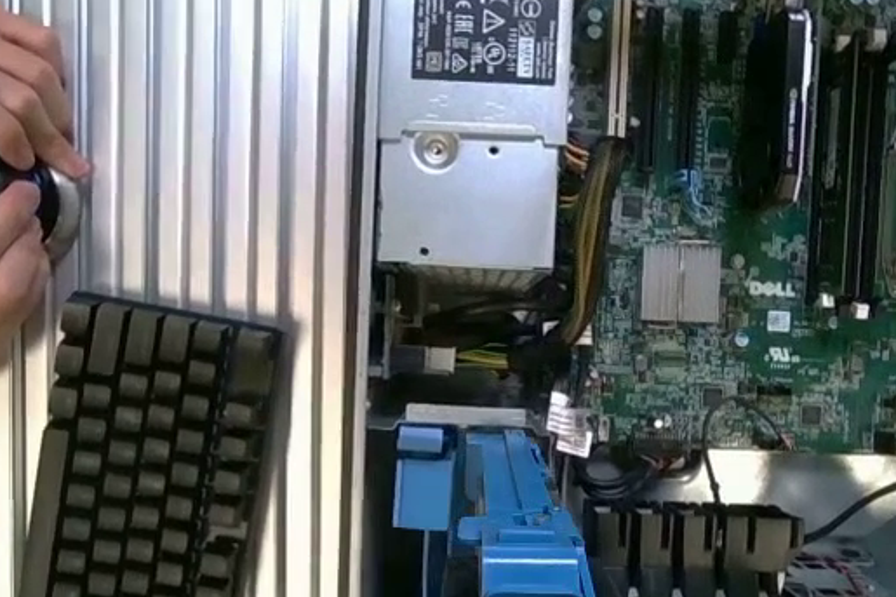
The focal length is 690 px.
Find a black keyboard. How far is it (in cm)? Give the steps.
Position in the image: (159, 395)
Edge pixels: (31, 534), (242, 567)
Size in the image = sqrt((242 - 31)^2 + (567 - 534)^2) = 214 px
True size ≈ 11.9 cm
Depth = focal length * true size / size in the image = 690 * 11.9 / 214 = 38.4 cm
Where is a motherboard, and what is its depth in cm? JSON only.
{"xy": [816, 251], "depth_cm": 38.4}
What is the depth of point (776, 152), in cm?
32.3
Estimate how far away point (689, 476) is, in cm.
41.2
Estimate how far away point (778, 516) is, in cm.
32.9
